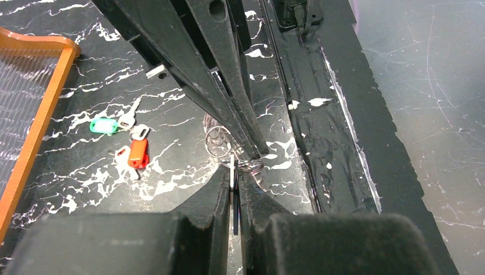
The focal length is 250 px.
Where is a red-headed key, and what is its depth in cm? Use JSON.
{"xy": [138, 160], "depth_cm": 33.2}
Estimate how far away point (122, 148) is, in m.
0.349
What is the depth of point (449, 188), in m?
0.282
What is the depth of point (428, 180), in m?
0.287
